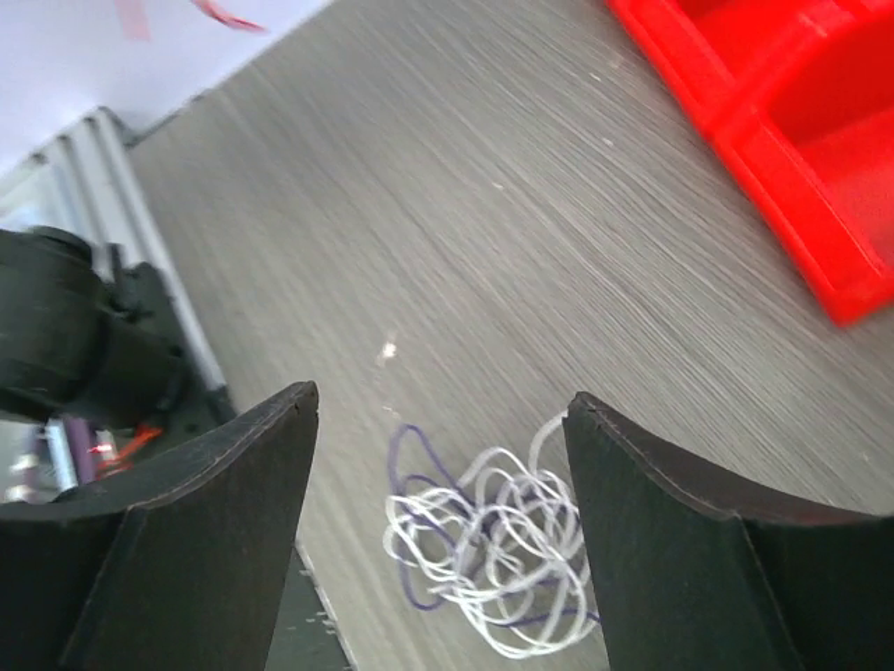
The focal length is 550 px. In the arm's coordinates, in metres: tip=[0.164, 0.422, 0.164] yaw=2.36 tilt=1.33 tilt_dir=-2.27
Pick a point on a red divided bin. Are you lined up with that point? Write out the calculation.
Red divided bin: at (784, 154)
Going straight down, the gripper lands at: (524, 489)
Error right in the picture ≈ 0.138 m
Error up in the picture ≈ 0.139 m
Picture right, in the arm's axes = (cos(yaw), sin(yaw)) = (cos(2.36), sin(2.36)) = (-0.710, 0.704)
Picture up, in the arm's axes = (-sin(yaw), cos(yaw)) = (-0.704, -0.710)
Move = error right × picture right + error up × picture up = 0.138 × (-0.710, 0.704) + 0.139 × (-0.704, -0.710) = (-0.196, -0.002) m
Goal = tip + move = (0.164, 0.422) + (-0.196, -0.002) = (-0.032, 0.420) m
Length of the move = √((-0.196)² + (-0.002)²) = 0.196 m
Lined up (within 0.02 m)? 0.196 ≥ 0.02, so no
